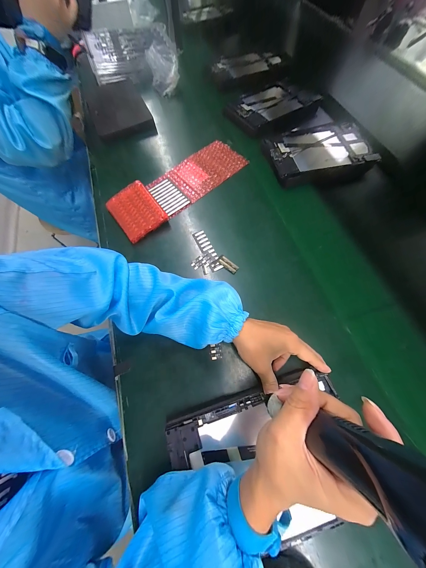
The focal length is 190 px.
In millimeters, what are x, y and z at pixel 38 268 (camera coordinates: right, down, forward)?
(-199, -17, 213)

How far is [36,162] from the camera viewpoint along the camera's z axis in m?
0.43

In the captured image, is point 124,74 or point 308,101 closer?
point 308,101

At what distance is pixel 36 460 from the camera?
167 mm

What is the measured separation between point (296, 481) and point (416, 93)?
160.6 cm

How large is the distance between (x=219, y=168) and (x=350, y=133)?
33.9 cm

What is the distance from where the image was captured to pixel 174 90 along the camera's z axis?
57.7 centimetres

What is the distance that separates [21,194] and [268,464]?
0.84 meters

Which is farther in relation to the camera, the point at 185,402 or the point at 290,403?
the point at 185,402

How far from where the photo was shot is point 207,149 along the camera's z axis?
1.592 feet

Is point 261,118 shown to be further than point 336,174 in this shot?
Yes

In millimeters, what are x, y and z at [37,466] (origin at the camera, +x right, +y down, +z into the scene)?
(-157, 163, 167)

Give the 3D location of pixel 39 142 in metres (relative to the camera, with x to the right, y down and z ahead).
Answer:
(-0.377, -0.309, 0.406)

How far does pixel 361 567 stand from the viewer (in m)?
0.22

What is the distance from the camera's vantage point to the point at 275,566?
213 mm

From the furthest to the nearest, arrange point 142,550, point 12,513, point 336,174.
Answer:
1. point 336,174
2. point 142,550
3. point 12,513

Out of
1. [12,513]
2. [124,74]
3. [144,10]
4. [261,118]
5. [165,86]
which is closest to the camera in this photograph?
[12,513]

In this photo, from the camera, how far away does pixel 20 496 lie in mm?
154

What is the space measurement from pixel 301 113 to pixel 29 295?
2.433 feet

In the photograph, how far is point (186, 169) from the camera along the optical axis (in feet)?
1.51

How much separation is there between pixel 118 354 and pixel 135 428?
0.11 m

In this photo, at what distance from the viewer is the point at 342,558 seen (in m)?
0.22

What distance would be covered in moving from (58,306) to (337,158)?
1.986ft
